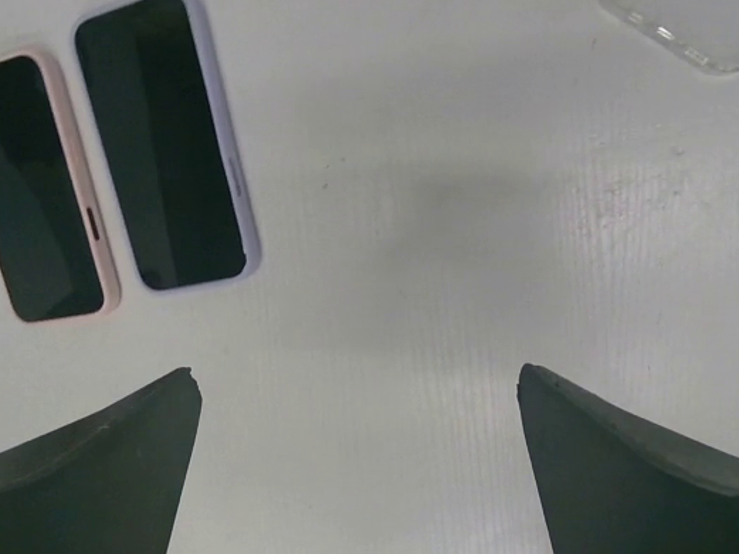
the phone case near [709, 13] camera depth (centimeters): 23
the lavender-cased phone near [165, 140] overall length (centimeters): 15
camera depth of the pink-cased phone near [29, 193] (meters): 0.32
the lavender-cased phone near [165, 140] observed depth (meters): 0.29
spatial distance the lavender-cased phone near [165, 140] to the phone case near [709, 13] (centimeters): 26
